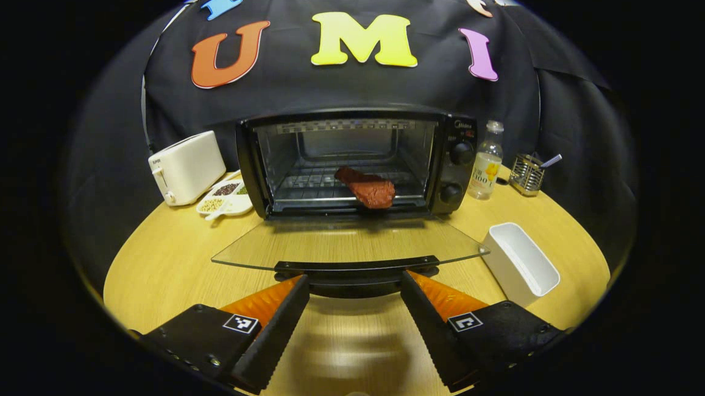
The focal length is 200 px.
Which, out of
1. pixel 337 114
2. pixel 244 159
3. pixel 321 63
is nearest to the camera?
pixel 337 114

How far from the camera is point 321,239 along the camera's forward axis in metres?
0.279

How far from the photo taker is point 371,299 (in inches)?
7.46

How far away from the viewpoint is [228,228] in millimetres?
297

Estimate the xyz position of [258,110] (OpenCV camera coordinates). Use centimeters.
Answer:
(-28.7, -29.9, 48.3)

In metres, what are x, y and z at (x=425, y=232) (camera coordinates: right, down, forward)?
(0.113, 0.061, 0.284)

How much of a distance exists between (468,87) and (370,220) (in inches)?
25.71

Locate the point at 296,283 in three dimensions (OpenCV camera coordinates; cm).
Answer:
(-4.1, 7.1, 12.5)

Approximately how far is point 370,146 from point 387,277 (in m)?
0.400

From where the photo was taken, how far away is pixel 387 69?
18.36 inches

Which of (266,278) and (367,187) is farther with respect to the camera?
(367,187)

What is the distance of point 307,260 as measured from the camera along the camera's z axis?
0.244 meters

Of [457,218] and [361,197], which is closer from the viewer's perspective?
[361,197]

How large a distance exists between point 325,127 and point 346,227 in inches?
6.81

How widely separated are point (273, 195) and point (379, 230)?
17.7 centimetres

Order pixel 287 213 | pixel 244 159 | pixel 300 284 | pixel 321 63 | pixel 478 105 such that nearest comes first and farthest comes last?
pixel 300 284
pixel 244 159
pixel 287 213
pixel 321 63
pixel 478 105

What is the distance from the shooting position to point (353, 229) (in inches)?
11.75

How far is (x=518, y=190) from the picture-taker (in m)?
0.378

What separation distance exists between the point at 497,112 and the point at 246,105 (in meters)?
0.908

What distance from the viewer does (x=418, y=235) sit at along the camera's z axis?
0.278 m

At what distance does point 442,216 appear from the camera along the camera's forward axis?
0.315 meters

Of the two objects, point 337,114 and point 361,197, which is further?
point 361,197

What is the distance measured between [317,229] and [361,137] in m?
0.302
